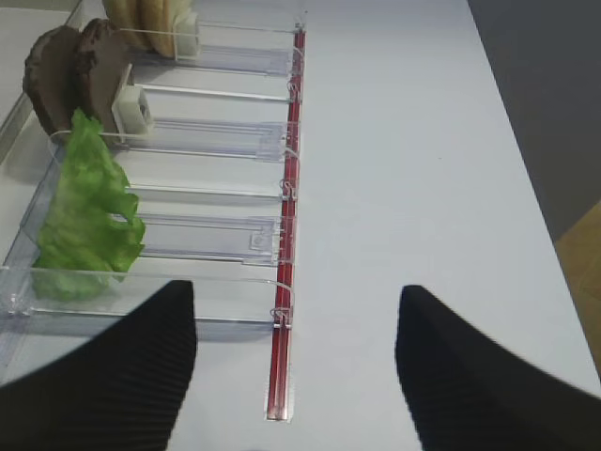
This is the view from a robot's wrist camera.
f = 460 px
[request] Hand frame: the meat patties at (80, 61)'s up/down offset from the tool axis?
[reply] Up 4.8 cm.
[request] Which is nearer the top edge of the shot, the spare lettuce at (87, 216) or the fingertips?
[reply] The spare lettuce at (87, 216).
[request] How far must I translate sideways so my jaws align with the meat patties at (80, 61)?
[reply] Left 14.7 cm.
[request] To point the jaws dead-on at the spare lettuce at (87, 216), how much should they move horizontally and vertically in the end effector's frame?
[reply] Left 12.4 cm, then down 3.3 cm.
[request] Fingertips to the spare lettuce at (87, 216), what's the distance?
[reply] Approximately 19.3 cm.
